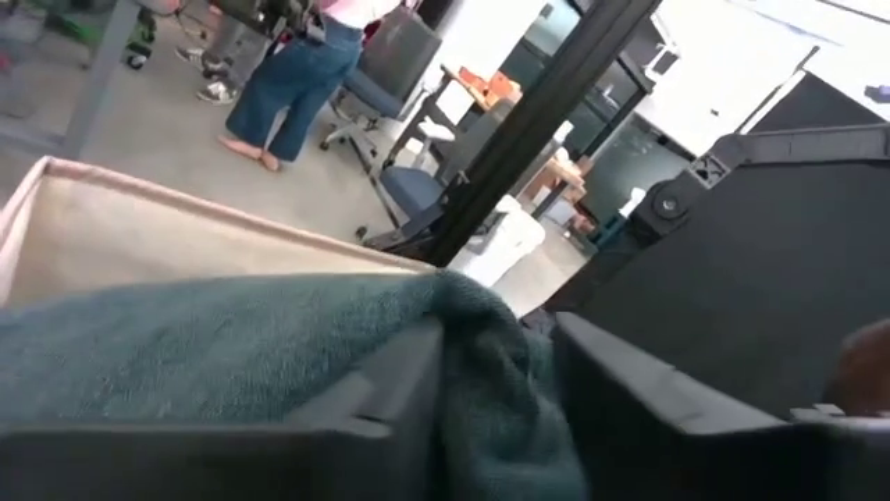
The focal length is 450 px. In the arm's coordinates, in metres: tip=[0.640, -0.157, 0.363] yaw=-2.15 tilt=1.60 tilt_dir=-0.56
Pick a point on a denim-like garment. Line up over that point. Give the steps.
Denim-like garment: at (479, 347)
Where the gripper would land: (491, 333)
Offset right in the picture ≈ -0.003 m
Offset up in the picture ≈ -0.005 m
Picture right, in the arm's axes = (cos(yaw), sin(yaw)) = (cos(-2.15), sin(-2.15)) = (-0.547, -0.837)
Picture up, in the arm's axes = (-sin(yaw), cos(yaw)) = (0.837, -0.547)
Move = offset right * picture right + offset up * picture up = -0.003 * (-0.547, -0.837) + (-0.005) * (0.837, -0.547) = (-0.003, 0.005) m
New position = tip + move = (0.640, -0.157) + (-0.003, 0.005) = (0.637, -0.152) m
Distance to move = sqrt((-0.003)^2 + 0.005^2) = 0.006 m
Lined up already (within 0.02 m)? 0.006 < 0.02, so yes
